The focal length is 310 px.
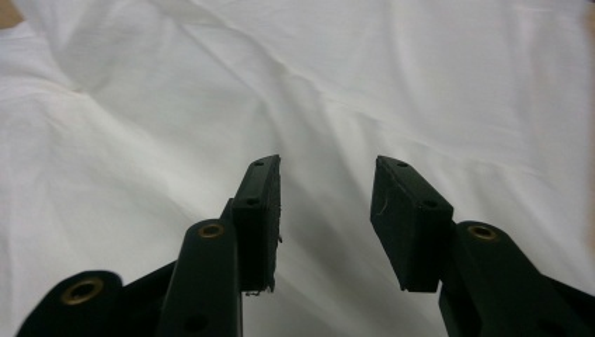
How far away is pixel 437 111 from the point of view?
8.09 inches

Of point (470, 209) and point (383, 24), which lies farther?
point (383, 24)

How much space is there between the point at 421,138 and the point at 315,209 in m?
0.083

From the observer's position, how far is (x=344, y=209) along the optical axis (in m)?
0.178

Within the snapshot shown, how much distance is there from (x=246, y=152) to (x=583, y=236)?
7.77 inches

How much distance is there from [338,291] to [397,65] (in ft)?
0.543

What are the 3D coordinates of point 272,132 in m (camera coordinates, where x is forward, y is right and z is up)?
(0.206, -0.016, 0.024)

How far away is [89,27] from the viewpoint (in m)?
0.254

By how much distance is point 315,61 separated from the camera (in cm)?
23.0

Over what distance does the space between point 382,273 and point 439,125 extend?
0.338 ft

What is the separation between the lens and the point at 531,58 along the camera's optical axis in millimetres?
231

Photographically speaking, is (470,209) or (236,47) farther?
(236,47)

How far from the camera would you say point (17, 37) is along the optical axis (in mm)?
256

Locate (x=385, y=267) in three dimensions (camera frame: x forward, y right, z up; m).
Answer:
(0.165, 0.048, -0.054)

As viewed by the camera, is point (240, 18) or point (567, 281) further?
point (240, 18)

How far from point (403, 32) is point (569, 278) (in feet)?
0.646

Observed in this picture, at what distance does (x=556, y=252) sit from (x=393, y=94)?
129 mm

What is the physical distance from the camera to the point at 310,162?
192 mm

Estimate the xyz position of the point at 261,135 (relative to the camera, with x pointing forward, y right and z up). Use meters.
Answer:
(0.207, -0.024, 0.022)

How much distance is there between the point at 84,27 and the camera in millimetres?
255

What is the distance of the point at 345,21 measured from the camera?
254 millimetres
